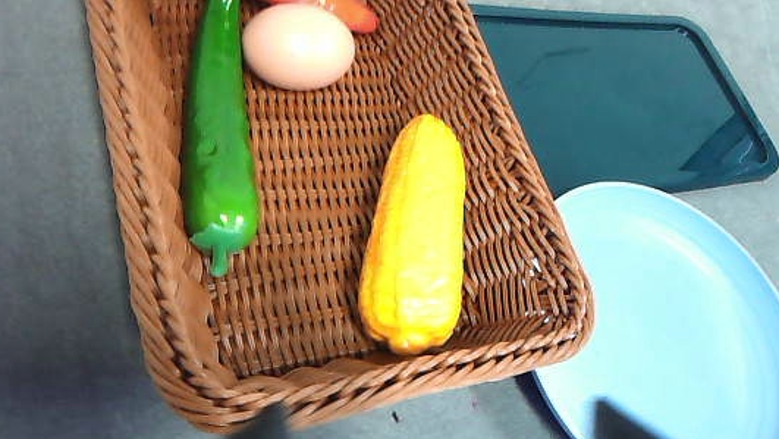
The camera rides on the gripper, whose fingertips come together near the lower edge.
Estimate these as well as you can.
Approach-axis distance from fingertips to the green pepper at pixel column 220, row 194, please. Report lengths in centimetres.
The green pepper at pixel column 220, row 194: 17.9 centimetres.
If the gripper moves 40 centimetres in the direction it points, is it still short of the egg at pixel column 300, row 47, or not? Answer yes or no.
No
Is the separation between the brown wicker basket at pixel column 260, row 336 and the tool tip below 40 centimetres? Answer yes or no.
Yes
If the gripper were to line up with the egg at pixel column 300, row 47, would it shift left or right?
From what I can see, left.
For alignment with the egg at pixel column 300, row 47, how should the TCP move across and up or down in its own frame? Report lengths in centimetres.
Move 7.5 centimetres left and 5.2 centimetres up.
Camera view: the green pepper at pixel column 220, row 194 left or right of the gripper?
That's left.
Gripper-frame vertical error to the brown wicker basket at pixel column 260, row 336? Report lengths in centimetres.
Move the gripper 7.0 centimetres down.
